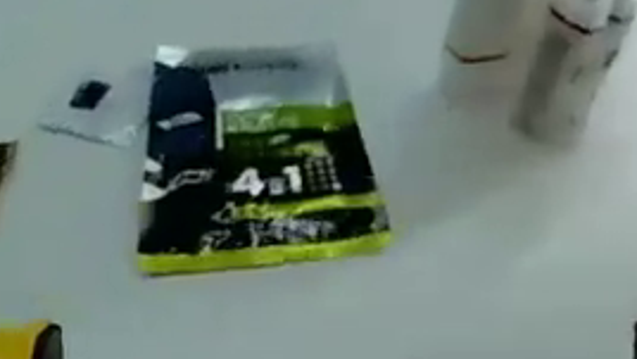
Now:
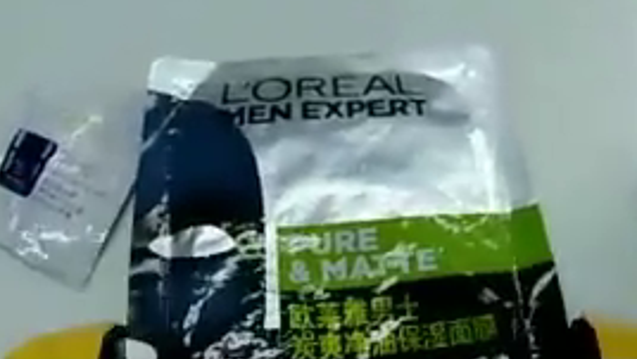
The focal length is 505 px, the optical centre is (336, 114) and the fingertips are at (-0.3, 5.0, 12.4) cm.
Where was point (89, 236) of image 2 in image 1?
[128, 125]
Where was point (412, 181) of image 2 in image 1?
[290, 94]
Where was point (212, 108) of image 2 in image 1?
[189, 69]
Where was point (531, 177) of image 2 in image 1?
[351, 92]
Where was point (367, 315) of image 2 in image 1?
[264, 141]
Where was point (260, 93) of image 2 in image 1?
[214, 61]
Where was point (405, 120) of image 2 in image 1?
[288, 69]
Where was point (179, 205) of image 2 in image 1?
[172, 107]
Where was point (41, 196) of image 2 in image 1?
[104, 110]
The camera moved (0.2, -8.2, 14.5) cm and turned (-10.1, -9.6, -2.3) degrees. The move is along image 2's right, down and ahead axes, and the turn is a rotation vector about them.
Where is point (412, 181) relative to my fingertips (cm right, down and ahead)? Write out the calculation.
Same point in image 1: (290, 94)
Lens distortion: small
Without the rotation = (290, 94) rotated by (10.1, 9.6, 2.3) degrees = (378, 3)
Shift in y = 3 − 181 = -178 px
Pixels from centre = 3 − 114 = -111 px
Depth = (focal length × move down − pixels from centre × move ahead) ÷ shift = (505 × (-8.2) − (-111) × 14.5) ÷ (-178) = (-4141 − (-1609.5)) ÷ (-178) = -2531.5 ÷ (-178) = 14.2 cm
Right of the camera = (x − centre x) × depth ÷ focal length = (412 − 336) × 14.2 ÷ 505 = 2.1 cm
Down from the camera = (y − centre y) × depth ÷ focal length = (181 − 114) × 14.2 ÷ 505 = 1.9 cm
Offset = (right, down, depth) − fingertips = (2.1, 1.9, 14.2) − (-0.3, 5.0, 12.4) = (2.4, -3.1, 1.8) cm
If I closed now, would that point be between the fingertips? no
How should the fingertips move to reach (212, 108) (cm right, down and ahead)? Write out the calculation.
Same point in image 1: (189, 69)
Lens distortion: small
Without the rotation = (189, 69) rotated by (10.1, 9.6, 2.3) degrees = (278, -24)
Shift in y = -24 − 108 = -132 px
Pixels from centre = -24 − 114 = -138 px
Depth = (focal length × move down − pixels from centre × move ahead) ÷ shift = (505 × (-8.2) − (-138) × 14.5) ÷ (-132) = (-4141 − (-2001)) ÷ (-132) = -2140 ÷ (-132) = 16.2 cm
Right of the camera = (x − centre x) × depth ÷ focal length = (212 − 336) × 16.2 ÷ 505 = -4.0 cm
Down from the camera = (y − centre y) × depth ÷ focal length = (108 − 114) × 16.2 ÷ 505 = -0.2 cm
Offset = (right, down, depth) − fingertips = (-4.0, -0.2, 16.2) − (-0.3, 5.0, 12.4) = (-3.7, -5.2, 3.8) cm
If I closed now, would that point be between the fingertips? no
